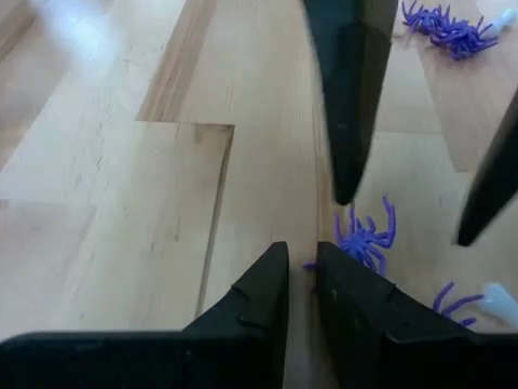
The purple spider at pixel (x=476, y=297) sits 0.05 metres from the gripper's fingertips.
